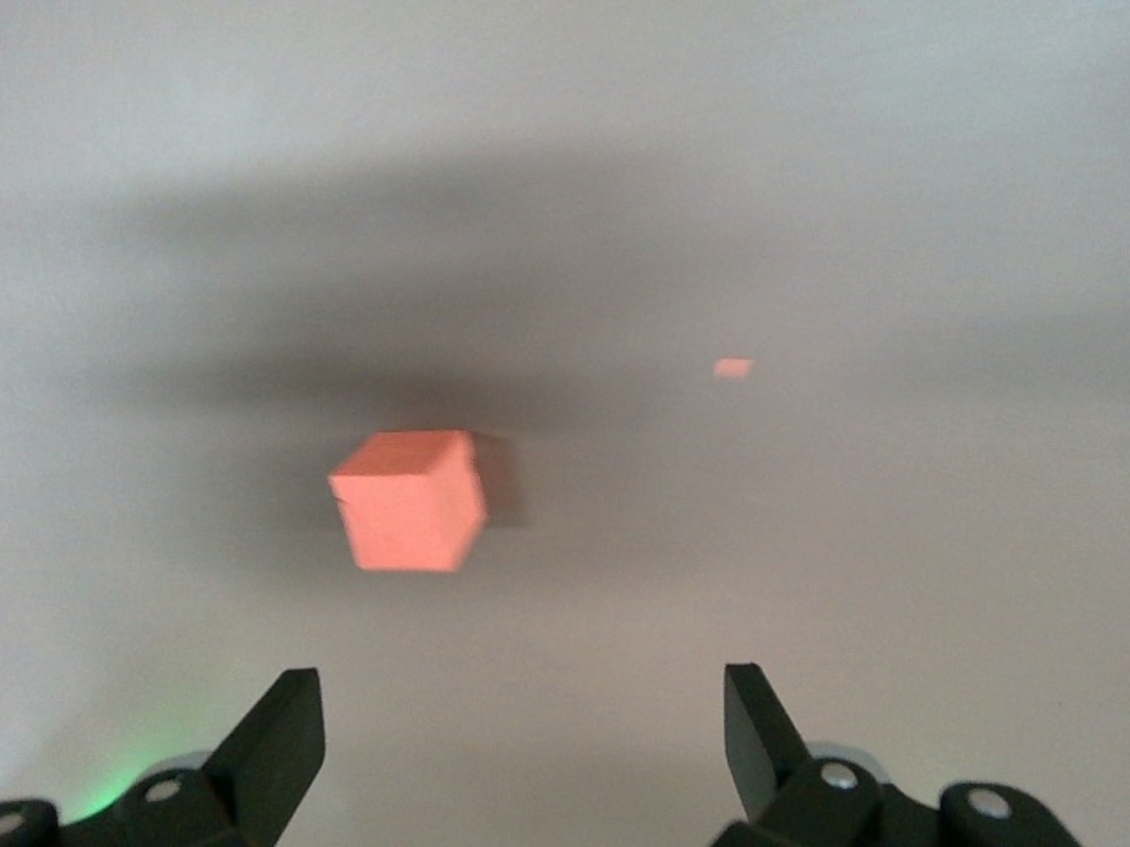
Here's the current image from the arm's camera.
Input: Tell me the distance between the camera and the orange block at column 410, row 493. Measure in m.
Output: Around 0.365m.
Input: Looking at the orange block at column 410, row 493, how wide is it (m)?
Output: 0.087m, roughly.
